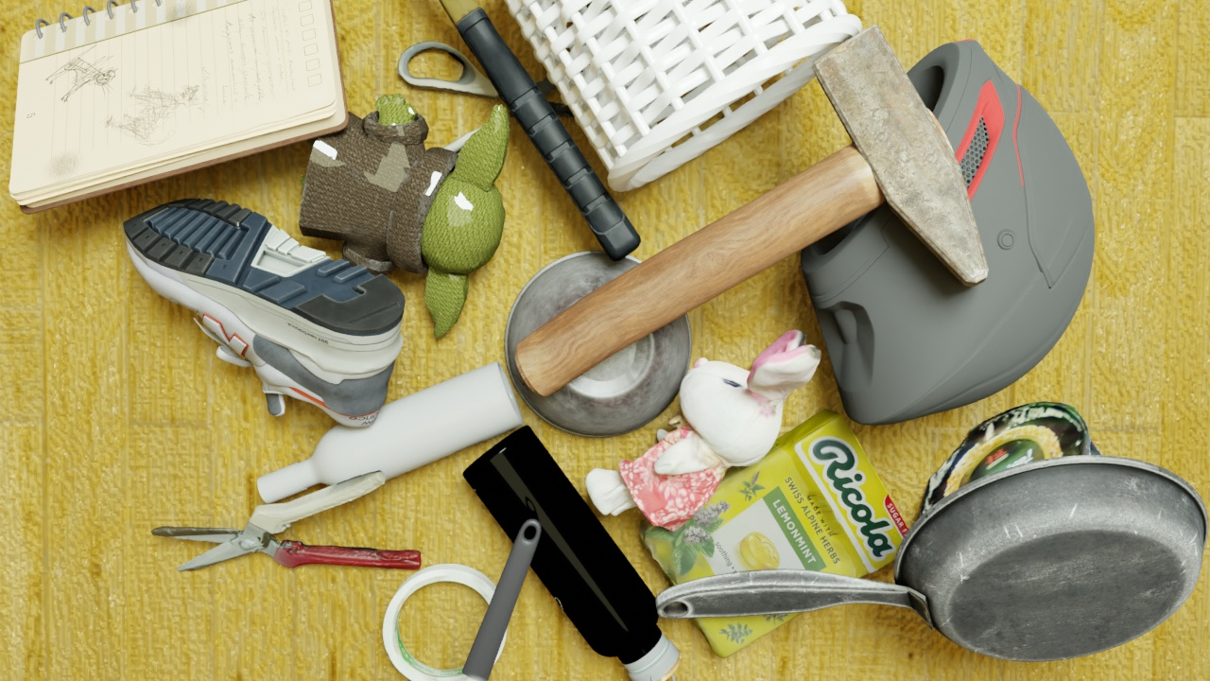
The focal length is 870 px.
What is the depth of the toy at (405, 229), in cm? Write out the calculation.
Edges: (382, 96), (437, 338)
True span ~ 17.7 cm
Span in the image = sqrt((437 - 382)**2 + (338 - 96)**2) = 248 px
Depth = focal length * true span / span in the image = 870 * 17.7 / 248 = 62.1 cm
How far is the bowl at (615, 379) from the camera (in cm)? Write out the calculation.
Edges: (503, 341), (691, 341)
True span ~ 13.9 cm
Span in the image = 691 - 503 = 188 px
Depth = focal length * true span / span in the image = 870 * 13.9 / 188 = 64.3 cm
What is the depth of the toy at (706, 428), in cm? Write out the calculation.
Edges: (793, 330), (614, 515)
True span ~ 18.3 cm
Span in the image = sqrt((793 - 614)**2 + (515 - 330)**2) = 257 px
Depth = focal length * true span / span in the image = 870 * 18.3 / 257 = 61.9 cm
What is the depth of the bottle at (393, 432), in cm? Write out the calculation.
Edges: (260, 494), (514, 392)
True span ~ 20.3 cm
Span in the image = sqrt((514 - 260)**2 + (494 - 392)**2) = 274 px
Depth = focal length * true span / span in the image = 870 * 20.3 / 274 = 64.5 cm
